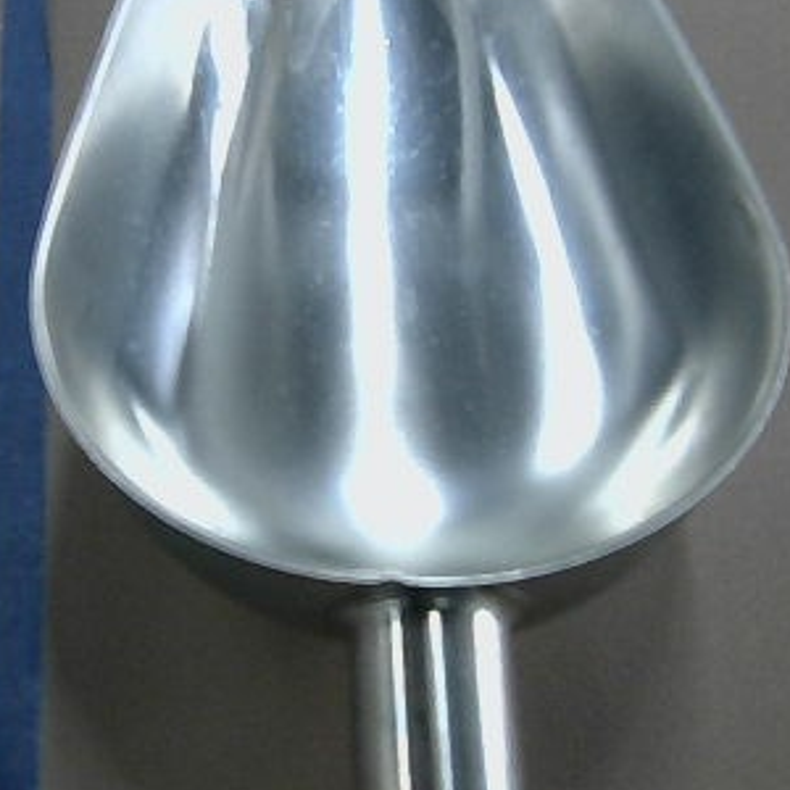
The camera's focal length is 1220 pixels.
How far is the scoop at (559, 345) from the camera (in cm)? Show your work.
Real size ≈ 9.9 cm
Opposite edges: (182, 541), (778, 232)
Size in the image = √((778 - 182)² + (541 - 232)²) = 671 px
Depth = focal length × real size / size in the image = 1220 × 9.9 / 671 = 18.0 cm
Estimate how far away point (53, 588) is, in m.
0.189
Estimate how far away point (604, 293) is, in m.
0.188
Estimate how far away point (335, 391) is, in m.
0.188
